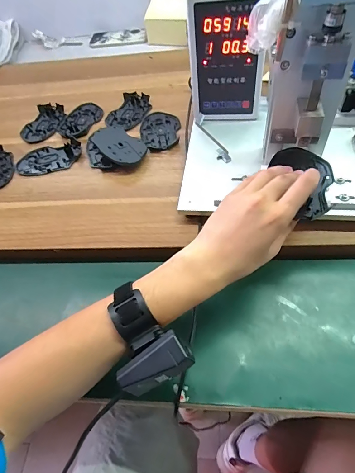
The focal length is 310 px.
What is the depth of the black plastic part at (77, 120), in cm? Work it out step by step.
Endpoints: (96, 104), (64, 137)
Actual size: about 9.2 cm
Size in pixels = sqrt((96 - 64)^2 + (137 - 104)^2) = 46 px
Depth = focal length * actual size / size in pixels = 310 * 9.2 / 46 = 62.0 cm
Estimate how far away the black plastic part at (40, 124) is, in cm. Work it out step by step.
Endpoints: (57, 103), (30, 144)
Actual size: about 9.8 cm
Size in pixels = sqrt((57 - 30)^2 + (144 - 103)^2) = 49 px
Depth = focal length * actual size / size in pixels = 310 * 9.8 / 49 = 62.0 cm
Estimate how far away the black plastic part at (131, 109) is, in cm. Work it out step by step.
Endpoints: (142, 92), (117, 127)
Actual size: about 8.4 cm
Size in pixels = sqrt((142 - 117)^2 + (127 - 92)^2) = 43 px
Depth = focal length * actual size / size in pixels = 310 * 8.4 / 43 = 60.6 cm
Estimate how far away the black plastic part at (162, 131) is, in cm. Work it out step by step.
Endpoints: (139, 128), (181, 128)
Actual size: about 7.6 cm
Size in pixels = 181 - 139 = 42 px
Depth = focal length * actual size / size in pixels = 310 * 7.6 / 42 = 56.1 cm
